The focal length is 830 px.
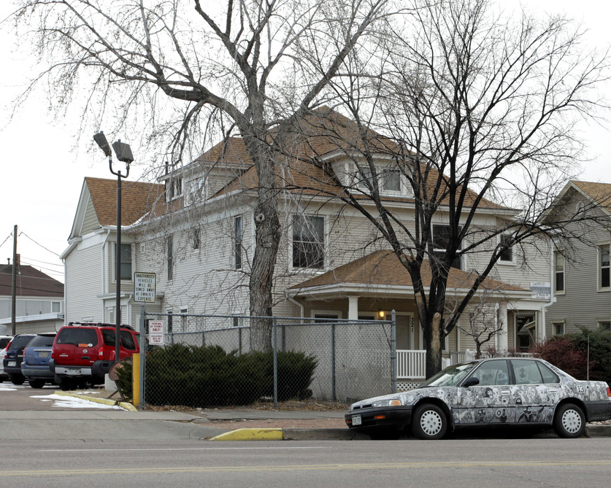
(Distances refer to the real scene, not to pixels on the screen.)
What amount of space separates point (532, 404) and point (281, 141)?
9232mm

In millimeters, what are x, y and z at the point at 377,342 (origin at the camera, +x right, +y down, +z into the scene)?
(1565, 2156, 18138)

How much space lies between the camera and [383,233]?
19.2 metres

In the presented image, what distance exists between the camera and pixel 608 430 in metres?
16.2

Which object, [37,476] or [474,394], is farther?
[474,394]

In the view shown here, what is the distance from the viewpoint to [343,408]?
60.0 feet

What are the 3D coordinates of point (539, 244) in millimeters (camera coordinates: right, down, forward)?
(8853, 27, 31386)

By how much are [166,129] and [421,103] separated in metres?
6.14

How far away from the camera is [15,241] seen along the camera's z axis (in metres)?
46.7

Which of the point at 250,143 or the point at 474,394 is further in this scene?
the point at 250,143

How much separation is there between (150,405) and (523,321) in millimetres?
27746

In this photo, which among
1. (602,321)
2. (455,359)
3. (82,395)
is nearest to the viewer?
(82,395)

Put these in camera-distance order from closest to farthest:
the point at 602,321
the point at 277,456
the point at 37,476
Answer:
1. the point at 37,476
2. the point at 277,456
3. the point at 602,321

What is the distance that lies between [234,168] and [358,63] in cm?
403

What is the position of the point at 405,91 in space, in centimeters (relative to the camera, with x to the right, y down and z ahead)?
(230, -351, 1911)

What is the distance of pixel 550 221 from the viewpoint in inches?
784

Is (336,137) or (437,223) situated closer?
(336,137)

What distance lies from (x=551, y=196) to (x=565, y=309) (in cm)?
2158

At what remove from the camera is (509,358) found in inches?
564

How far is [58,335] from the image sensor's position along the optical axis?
23.3 m

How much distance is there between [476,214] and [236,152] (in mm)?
10826

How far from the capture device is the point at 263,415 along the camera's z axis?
16.2 metres

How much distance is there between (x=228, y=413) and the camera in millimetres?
16147
